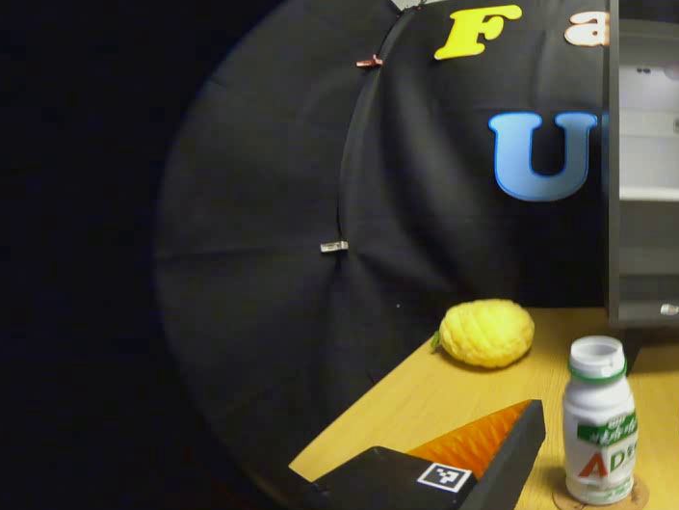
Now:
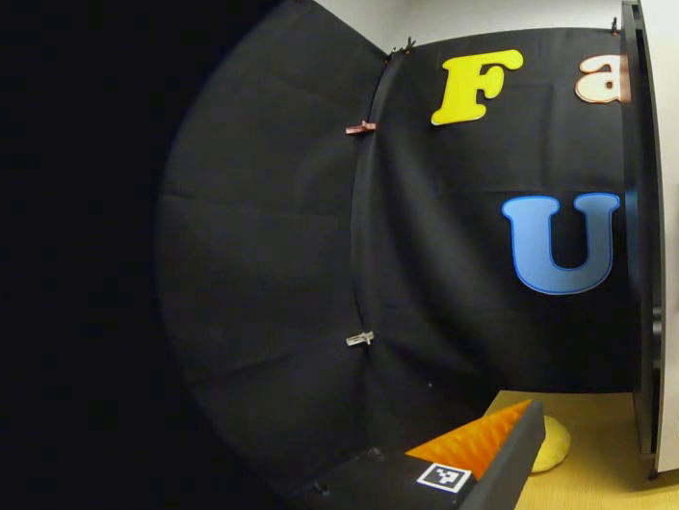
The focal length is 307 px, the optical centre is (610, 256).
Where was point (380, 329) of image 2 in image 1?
[355, 239]
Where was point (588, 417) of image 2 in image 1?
[554, 321]
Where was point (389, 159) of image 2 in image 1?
[390, 87]
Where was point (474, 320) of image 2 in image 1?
[449, 228]
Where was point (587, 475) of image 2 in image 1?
[552, 369]
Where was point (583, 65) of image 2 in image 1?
[573, 17]
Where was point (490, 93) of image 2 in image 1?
[490, 36]
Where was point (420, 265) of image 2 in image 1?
[405, 176]
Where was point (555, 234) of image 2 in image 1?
[535, 145]
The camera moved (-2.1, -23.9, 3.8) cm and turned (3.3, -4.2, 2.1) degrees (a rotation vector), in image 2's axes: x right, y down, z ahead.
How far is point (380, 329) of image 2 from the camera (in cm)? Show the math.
Same point in image 1: (355, 239)
Lens distortion: too large to triangulate
Depth by eye ~ 73.0 cm
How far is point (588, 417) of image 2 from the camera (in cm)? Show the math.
Same point in image 1: (554, 321)
Lens distortion: too large to triangulate
Depth by eye ~ 70.5 cm
